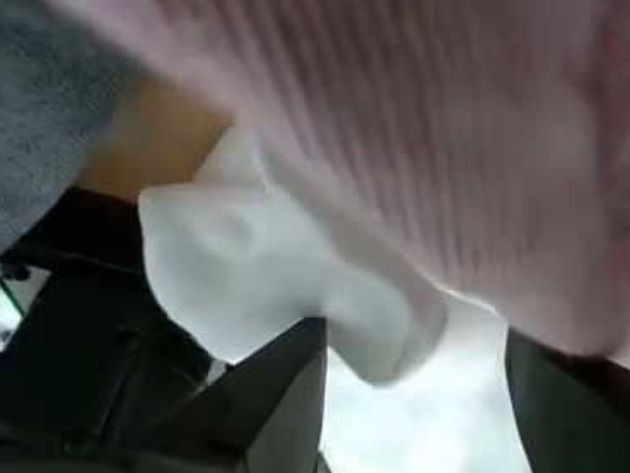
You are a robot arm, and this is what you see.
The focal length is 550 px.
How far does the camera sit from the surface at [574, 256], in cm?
8 centimeters

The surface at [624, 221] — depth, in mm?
73 millimeters

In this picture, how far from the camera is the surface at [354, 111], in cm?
7 centimeters

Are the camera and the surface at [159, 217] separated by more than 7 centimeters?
yes

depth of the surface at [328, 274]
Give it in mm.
104 millimeters

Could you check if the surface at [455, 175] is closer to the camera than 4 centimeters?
no

